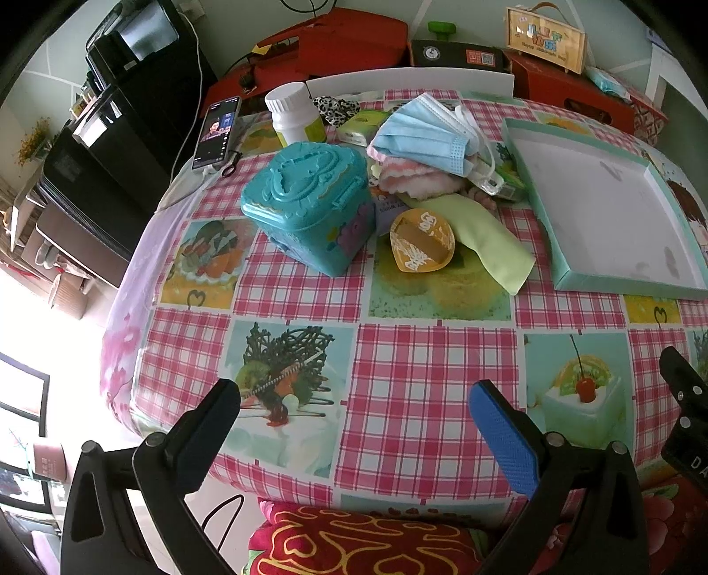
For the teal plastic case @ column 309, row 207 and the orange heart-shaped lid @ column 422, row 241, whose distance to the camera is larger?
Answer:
orange heart-shaped lid
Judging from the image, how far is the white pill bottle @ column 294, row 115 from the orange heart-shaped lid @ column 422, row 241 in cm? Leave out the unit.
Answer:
21.0
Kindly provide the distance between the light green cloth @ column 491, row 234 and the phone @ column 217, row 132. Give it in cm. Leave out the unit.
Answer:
46.0
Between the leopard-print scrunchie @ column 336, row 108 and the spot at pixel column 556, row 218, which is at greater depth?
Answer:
leopard-print scrunchie @ column 336, row 108
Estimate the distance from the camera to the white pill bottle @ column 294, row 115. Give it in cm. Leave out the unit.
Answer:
24.7
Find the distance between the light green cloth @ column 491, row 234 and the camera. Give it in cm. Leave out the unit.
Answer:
17.7
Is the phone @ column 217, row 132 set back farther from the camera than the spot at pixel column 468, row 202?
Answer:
Yes.
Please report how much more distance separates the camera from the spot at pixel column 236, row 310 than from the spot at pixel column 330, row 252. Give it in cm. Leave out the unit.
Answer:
4.5
